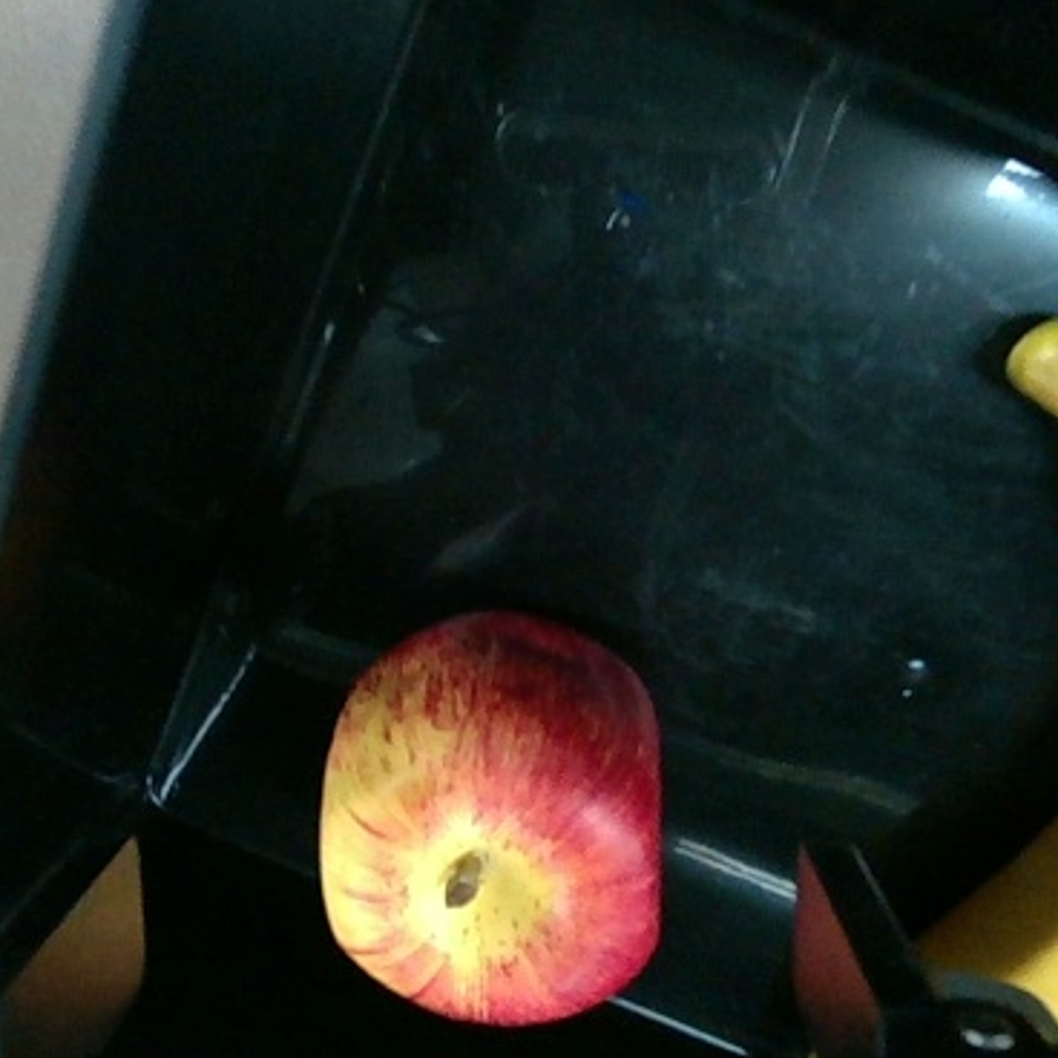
Does a 4 cm opening suffice to grasp the apple located at (x=493, y=771) across its width? Write 1 for yes and 0 for no. 0
What's the camera depth reading for the apple located at (x=493, y=771)? 18.8 cm.
